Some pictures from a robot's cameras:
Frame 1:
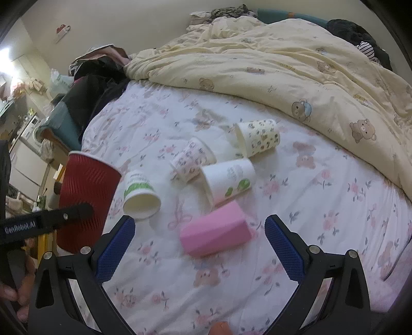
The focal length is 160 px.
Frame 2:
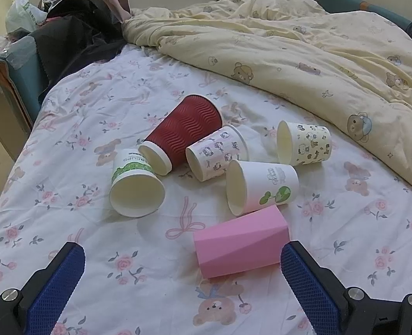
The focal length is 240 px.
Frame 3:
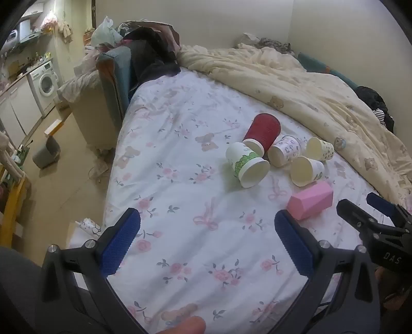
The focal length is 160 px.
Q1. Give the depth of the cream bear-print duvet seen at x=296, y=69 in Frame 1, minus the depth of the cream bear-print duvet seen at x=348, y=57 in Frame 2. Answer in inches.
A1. -7.9

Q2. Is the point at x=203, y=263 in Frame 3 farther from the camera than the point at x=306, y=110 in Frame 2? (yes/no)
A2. no

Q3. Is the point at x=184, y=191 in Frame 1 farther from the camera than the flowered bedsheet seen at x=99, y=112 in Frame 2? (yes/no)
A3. no

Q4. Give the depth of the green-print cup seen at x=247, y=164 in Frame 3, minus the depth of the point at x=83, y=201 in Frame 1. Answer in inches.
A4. 5.8

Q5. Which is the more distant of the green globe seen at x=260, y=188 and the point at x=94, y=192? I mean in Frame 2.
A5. point at x=94, y=192

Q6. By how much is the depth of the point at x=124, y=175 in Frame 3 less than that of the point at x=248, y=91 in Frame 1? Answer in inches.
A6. 2.3

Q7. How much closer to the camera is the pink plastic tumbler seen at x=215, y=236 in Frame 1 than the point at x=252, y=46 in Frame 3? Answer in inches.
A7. 39.2

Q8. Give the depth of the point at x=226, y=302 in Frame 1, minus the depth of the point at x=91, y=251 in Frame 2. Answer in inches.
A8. -4.0

